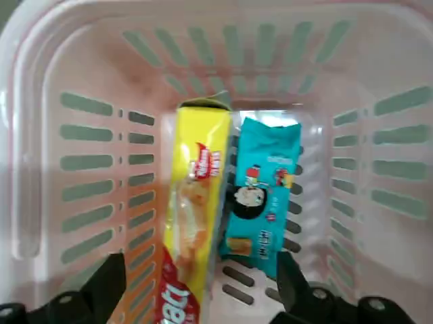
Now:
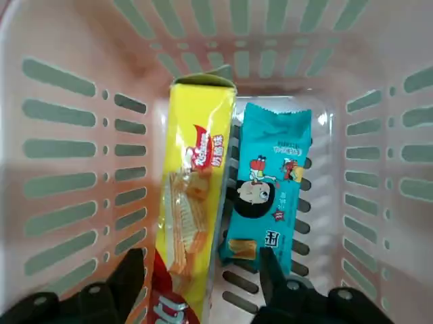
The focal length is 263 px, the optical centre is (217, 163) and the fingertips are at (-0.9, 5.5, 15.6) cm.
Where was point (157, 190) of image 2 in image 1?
[164, 193]
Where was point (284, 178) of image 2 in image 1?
[276, 184]
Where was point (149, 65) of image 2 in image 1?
[157, 86]
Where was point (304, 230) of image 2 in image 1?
[295, 230]
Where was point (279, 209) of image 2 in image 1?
[271, 212]
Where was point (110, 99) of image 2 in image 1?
[124, 116]
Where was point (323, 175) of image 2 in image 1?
[313, 181]
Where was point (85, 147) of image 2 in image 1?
[104, 159]
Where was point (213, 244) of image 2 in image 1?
[212, 242]
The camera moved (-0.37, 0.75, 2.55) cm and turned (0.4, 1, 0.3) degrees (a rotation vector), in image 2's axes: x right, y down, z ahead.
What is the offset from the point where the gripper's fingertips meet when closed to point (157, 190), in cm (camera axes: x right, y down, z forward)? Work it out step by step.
Match in image 1: (164, 193)
Lens distortion: small
With the camera's turn undone = (164, 193) rotated by (-0.4, -1, -0.3) degrees = (159, 195)
Parallax in y = 195 - 190 = 5 px, too small to triangulate
Estimated depth ≈ 22.8 cm
Right of the camera = (x - centre x) * depth / focal length = (157 - 217) * 22.8 / 263 = -5.2 cm
Down from the camera = (y - centre y) * depth / focal length = (190 - 163) * 22.8 / 263 = 2.3 cm
Offset = (right, down, depth) - fingertips = (-5.2, 2.3, 22.8) - (-0.9, 5.5, 15.6) = (-4.3, -3.2, 7.2) cm
Between the fingers? no
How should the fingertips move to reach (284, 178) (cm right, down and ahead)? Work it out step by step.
Match in image 1: (276, 184)
Lens distortion: small
With the camera's turn undone = (276, 184) rotated by (-0.4, -1, -0.3) degrees = (271, 185)
Parallax in x = 271 - 284 = -13 px
Pixels from centre = 271 - 217 = 54 px
Depth = (focal length * move right - pixels from centre * move ahead) / parallax = (263 * (-0.37) - 54 * 2.55) / (-13) = (-97.31 - 137.7) / (-13) = -235.01 / (-13) = 18.1 cm
Right of the camera = (x - centre x) * depth / focal length = (284 - 217) * 18.1 / 263 = 4.6 cm
Down from the camera = (y - centre y) * depth / focal length = (178 - 163) * 18.1 / 263 = 1.0 cm
Offset = (right, down, depth) - fingertips = (4.6, 1.0, 18.1) - (-0.9, 5.5, 15.6) = (5.5, -4.5, 2.5) cm
Between the fingers? no
